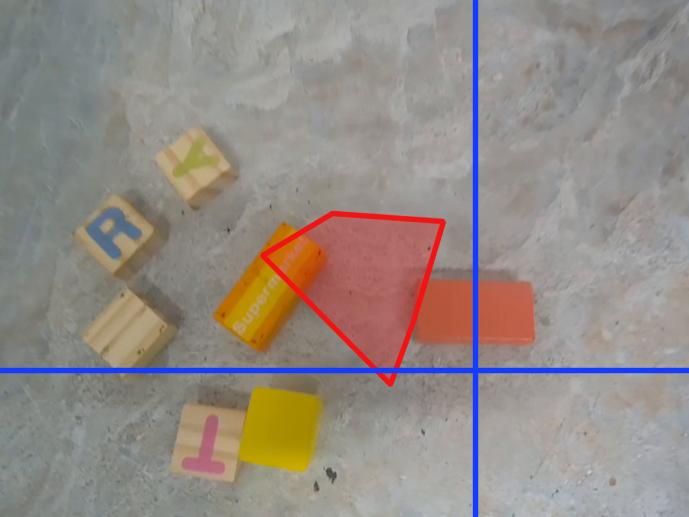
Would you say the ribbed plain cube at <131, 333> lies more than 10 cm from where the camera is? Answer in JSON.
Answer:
{"value": true}
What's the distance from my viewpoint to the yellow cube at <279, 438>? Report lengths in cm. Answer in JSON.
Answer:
{"value_cm": 18.8}
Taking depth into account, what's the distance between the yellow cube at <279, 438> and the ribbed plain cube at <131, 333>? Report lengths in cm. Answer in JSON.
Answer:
{"value_cm": 9.0}
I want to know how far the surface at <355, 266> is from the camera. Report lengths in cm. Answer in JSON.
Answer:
{"value_cm": 23.9}
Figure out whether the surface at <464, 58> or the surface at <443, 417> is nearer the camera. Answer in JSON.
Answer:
{"value": "surface at <443, 417>"}
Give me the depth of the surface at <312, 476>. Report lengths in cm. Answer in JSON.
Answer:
{"value_cm": 21.1}
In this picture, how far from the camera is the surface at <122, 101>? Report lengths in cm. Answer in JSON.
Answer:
{"value_cm": 27.4}
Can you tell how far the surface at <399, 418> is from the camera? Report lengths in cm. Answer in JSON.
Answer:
{"value_cm": 21.6}
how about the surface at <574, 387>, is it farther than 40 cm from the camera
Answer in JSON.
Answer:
{"value": false}
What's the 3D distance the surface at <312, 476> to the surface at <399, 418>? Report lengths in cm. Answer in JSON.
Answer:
{"value_cm": 5.0}
